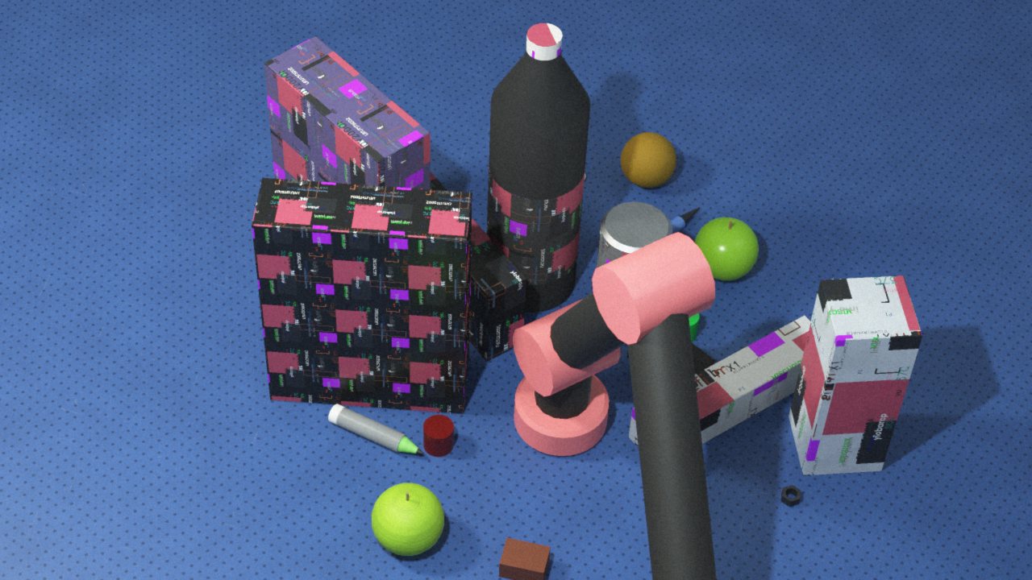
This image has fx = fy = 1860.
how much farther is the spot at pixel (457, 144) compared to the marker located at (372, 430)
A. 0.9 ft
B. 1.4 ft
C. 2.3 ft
A.
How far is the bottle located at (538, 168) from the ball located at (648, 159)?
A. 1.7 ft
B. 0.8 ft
B.
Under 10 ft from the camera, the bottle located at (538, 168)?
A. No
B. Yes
B.
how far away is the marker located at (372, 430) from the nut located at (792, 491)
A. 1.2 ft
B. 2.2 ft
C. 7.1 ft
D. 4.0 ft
A.
